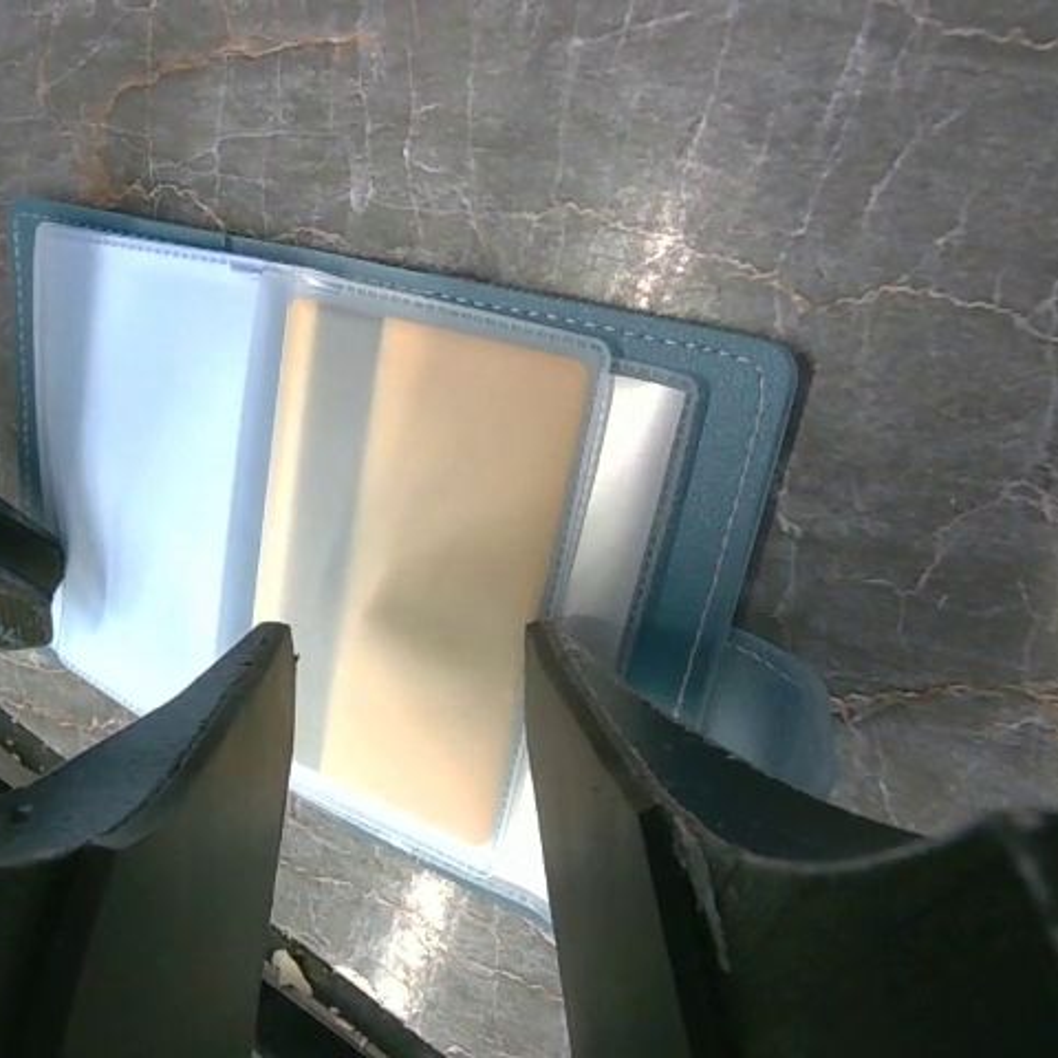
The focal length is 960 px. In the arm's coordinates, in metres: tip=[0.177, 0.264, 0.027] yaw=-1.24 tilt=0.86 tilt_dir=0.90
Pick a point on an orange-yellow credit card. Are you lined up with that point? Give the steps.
Orange-yellow credit card: at (457, 552)
Spot straight below the gripper: (463, 615)
Gap right in the image ≈ -0.001 m
Gap up in the image ≈ 0.011 m
Image right, in the arm's axes = (cos(yaw), sin(yaw)) = (cos(-1.24), sin(-1.24)) = (0.325, -0.946)
Image up, in the arm's axes = (-sin(yaw), cos(yaw)) = (0.946, 0.325)
Move = gap right × image right + gap up × image up = -0.001 × (0.325, -0.946) + 0.011 × (0.946, 0.325) = (0.010, 0.005) m
Target = tip + move = (0.177, 0.264) + (0.010, 0.005) = (0.187, 0.269) m
Length of the move = √(0.010² + 0.005²) = 0.011 m
Lined up (within 0.02 m)? 0.011 < 0.02, so yes
